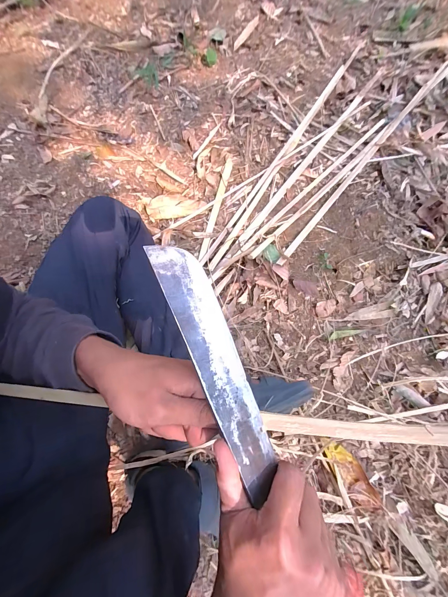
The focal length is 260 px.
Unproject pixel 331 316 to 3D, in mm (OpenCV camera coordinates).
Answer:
(236, 39, 573)

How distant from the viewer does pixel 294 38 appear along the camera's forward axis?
80.0cm

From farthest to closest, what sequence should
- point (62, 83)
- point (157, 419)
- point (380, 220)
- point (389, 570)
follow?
point (62, 83) → point (380, 220) → point (389, 570) → point (157, 419)

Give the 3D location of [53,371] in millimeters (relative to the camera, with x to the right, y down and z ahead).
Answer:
(-173, 74, 262)

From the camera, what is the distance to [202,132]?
2.224 ft

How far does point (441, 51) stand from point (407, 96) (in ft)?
0.669

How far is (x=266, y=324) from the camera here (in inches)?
22.31

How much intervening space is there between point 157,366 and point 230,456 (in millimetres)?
88

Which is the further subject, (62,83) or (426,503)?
(62,83)

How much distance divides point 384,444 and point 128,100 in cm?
105.4

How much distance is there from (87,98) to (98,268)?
63.3cm

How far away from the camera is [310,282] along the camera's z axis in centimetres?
58.0

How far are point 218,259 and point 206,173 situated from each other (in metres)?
0.229

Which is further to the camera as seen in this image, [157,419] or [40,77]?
[40,77]

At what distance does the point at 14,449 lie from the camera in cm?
29.9

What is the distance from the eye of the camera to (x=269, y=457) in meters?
0.215

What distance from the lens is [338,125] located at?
65.6 cm

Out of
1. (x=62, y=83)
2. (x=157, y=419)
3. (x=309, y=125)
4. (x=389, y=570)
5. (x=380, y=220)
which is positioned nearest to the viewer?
(x=157, y=419)

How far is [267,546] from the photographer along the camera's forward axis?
0.571 ft

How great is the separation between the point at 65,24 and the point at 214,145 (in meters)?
0.757

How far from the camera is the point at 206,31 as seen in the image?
2.691 feet

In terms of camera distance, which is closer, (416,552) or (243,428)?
(243,428)

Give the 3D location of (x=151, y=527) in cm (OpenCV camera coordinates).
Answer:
(-7.6, 24.1, 27.6)
